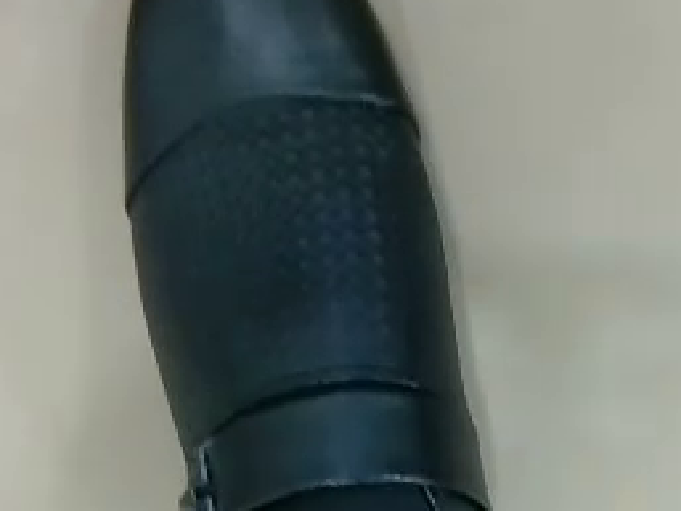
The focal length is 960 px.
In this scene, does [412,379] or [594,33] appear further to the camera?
[594,33]

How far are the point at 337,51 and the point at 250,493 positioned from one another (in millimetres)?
111

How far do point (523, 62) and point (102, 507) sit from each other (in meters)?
0.199

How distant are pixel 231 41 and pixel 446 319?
9.0cm

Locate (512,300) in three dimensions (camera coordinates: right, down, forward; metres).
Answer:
(0.052, 0.013, 0.289)

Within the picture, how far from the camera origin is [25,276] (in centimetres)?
30.1

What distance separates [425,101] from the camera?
281mm

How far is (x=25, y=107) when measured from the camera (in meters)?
0.290

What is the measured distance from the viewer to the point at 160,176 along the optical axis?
0.250 m

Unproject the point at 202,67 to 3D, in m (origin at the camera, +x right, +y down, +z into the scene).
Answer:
(-0.035, -0.048, 0.242)

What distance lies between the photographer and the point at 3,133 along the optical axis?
292 mm

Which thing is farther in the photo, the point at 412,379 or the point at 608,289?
the point at 608,289

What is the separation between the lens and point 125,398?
1.004 feet

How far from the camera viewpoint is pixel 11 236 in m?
0.299

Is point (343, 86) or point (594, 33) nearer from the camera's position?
point (343, 86)

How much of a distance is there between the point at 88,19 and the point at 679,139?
181mm

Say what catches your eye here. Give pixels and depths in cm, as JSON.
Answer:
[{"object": "shoe", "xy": [300, 300], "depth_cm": 22.5}]

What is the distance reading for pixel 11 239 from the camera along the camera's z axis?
29.9cm
